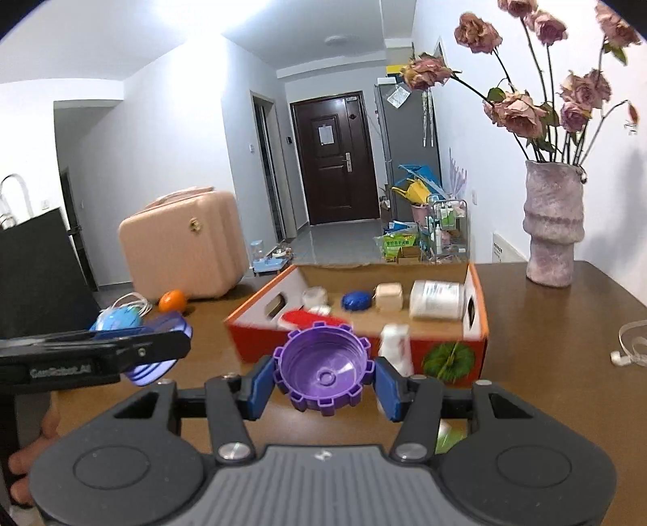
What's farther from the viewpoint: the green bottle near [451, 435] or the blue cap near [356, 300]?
blue cap
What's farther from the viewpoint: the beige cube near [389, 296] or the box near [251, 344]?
beige cube
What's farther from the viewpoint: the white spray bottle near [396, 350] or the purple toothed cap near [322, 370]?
white spray bottle
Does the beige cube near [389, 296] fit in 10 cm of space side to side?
Yep
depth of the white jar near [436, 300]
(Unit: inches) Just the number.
16.9
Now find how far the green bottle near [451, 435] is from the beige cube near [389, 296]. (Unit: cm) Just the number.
28.7
